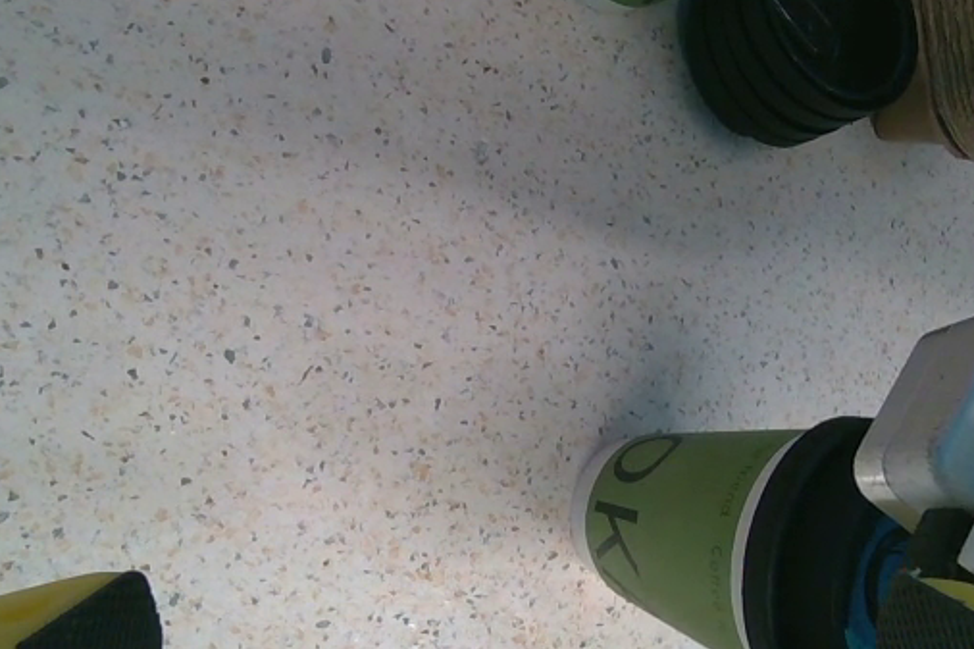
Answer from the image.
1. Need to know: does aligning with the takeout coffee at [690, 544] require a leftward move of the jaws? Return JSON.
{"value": false}
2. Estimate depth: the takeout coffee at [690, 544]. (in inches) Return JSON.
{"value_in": 9.0}
